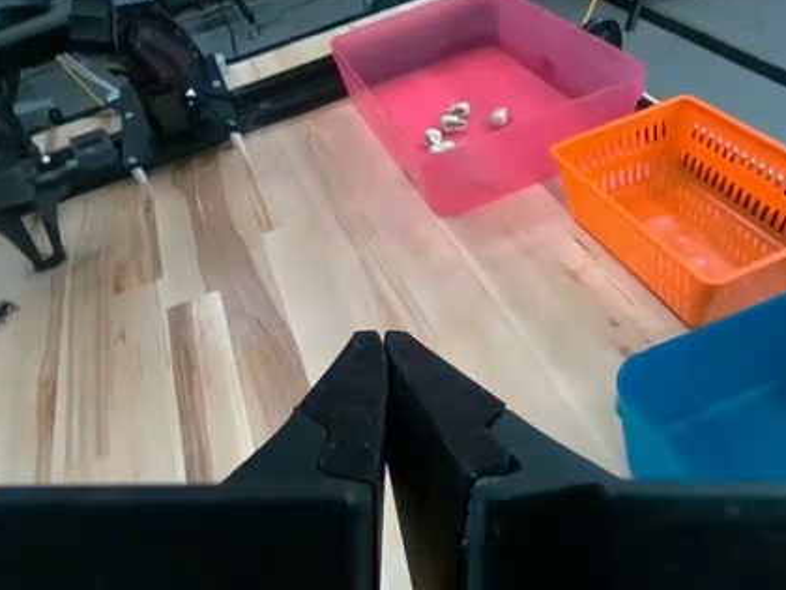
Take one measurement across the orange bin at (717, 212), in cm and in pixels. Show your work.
True size ≈ 12.3 cm
Edge pixels: (634, 272), (762, 135)
Size in pixels = √((762 − 634)² + (272 − 135)²) = 187 px
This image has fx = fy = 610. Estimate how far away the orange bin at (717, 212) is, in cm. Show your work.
Depth = focal length × true size / size in pixels = 610 × 12.3 / 187 = 40.1 cm
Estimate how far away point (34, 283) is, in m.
0.539
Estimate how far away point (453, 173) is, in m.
0.450
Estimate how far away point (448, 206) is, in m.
0.470
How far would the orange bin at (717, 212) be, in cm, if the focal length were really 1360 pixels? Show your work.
Depth = focal length × true size / size in pixels = 1360 × 12.3 / 187 = 89.5 cm
